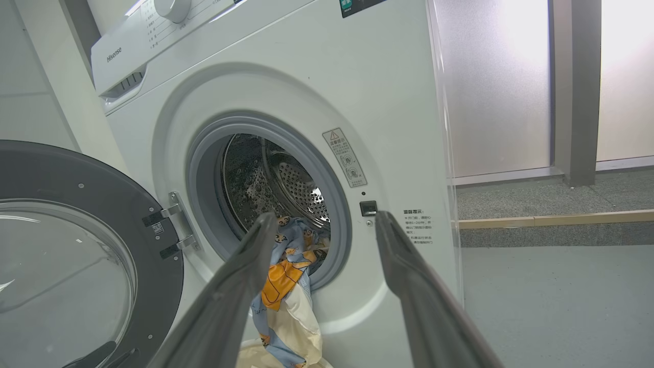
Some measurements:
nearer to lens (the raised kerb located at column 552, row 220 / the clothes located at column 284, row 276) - the clothes
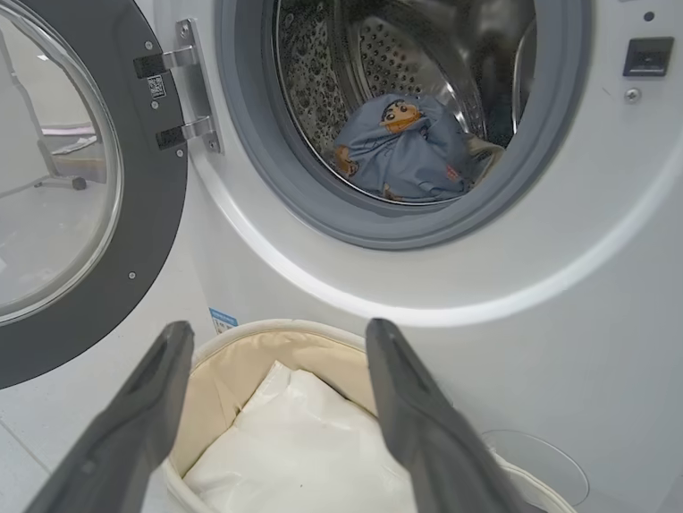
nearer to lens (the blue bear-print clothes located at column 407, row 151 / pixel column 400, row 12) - the blue bear-print clothes located at column 407, row 151
